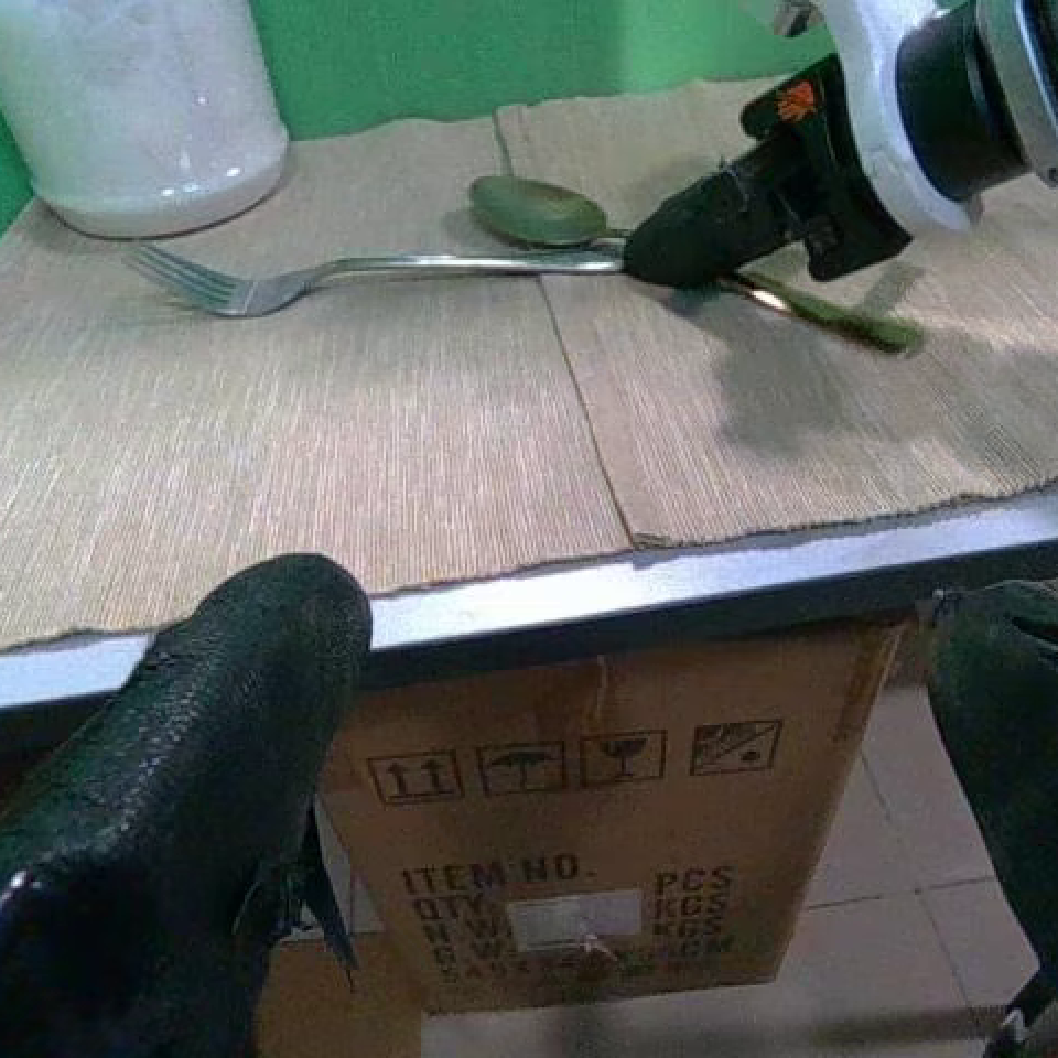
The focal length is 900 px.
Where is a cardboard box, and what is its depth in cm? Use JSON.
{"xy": [585, 816], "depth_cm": 55.6}
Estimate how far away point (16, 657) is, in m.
0.229
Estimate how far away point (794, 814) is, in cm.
58.5
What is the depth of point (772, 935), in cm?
75.7
